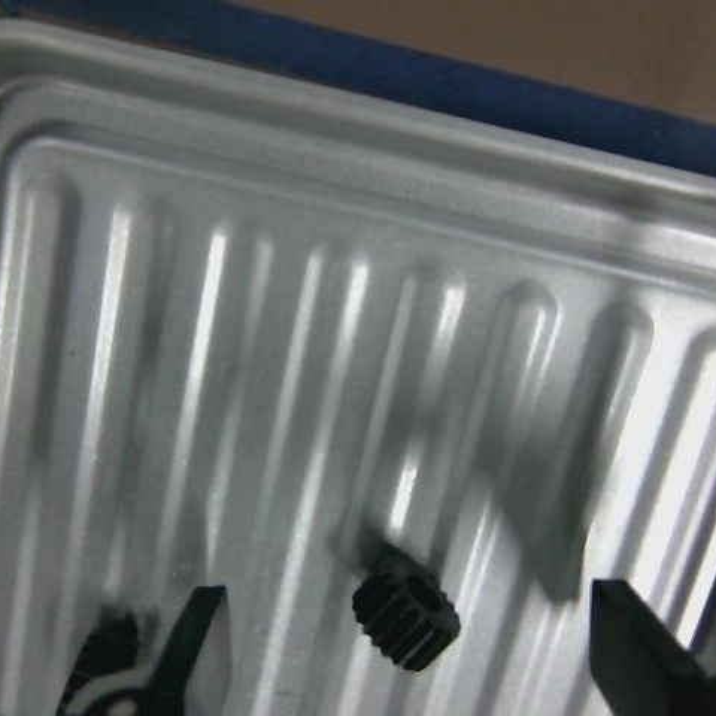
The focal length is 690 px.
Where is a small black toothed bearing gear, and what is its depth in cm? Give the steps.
Location: (403, 610)
Edge pixels: (369, 576), (443, 650)
Apparent size = sqrt((443 - 369)^2 + (650 - 576)^2) = 105 px
True size ≈ 2.1 cm
Distance = focal length * true size / apparent size = 690 * 2.1 / 105 = 13.8 cm
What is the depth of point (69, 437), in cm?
15.4
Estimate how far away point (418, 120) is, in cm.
12.9
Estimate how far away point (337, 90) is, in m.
0.13
